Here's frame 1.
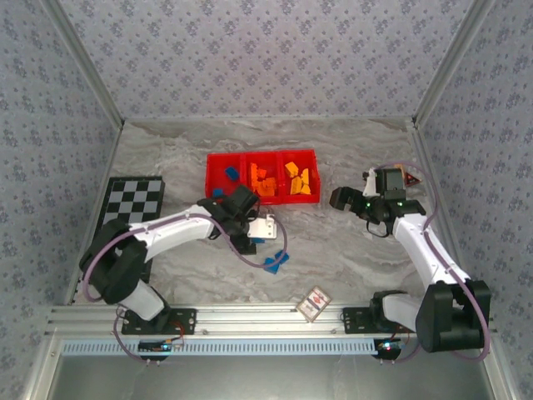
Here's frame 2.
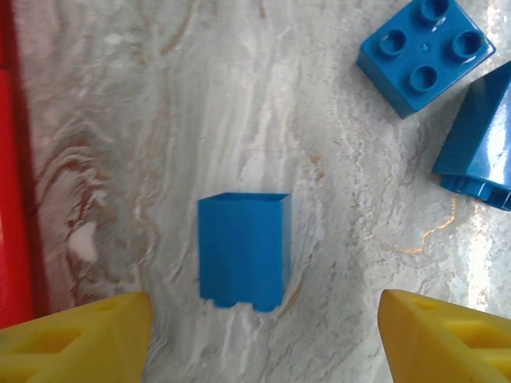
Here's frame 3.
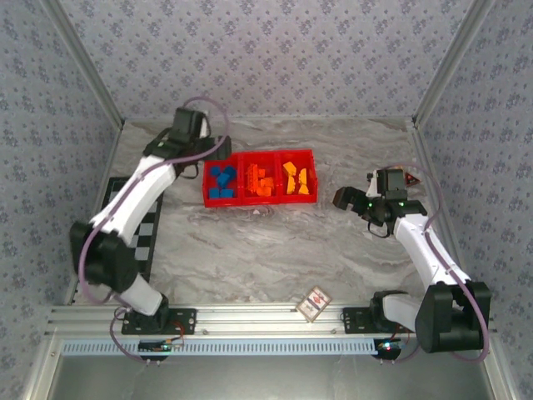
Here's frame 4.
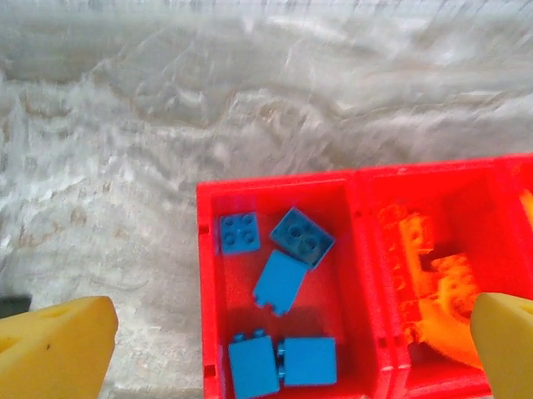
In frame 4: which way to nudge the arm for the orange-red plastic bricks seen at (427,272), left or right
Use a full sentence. To reach the orange-red plastic bricks seen at (427,272), the hand has to go right.
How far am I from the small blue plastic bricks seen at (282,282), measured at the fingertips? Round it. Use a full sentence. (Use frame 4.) The distance from the fingertips to the small blue plastic bricks seen at (282,282) is 19 cm.
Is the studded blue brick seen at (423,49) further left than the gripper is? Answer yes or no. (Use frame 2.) no
